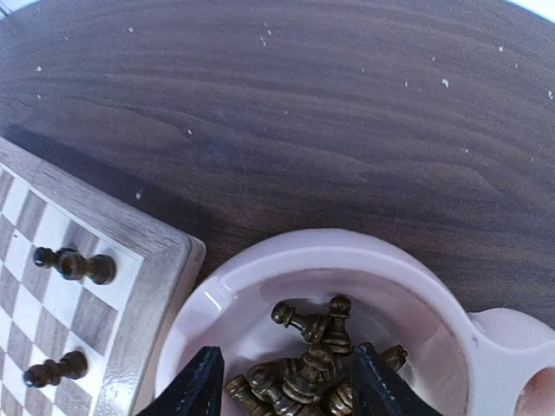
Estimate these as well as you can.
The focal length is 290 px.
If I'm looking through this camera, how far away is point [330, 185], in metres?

Close to 0.165 metres.

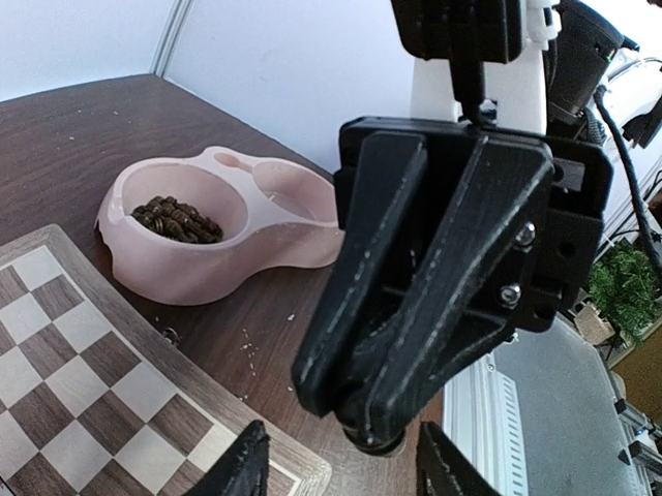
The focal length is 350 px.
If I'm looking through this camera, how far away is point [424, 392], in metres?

Close to 0.070 metres.

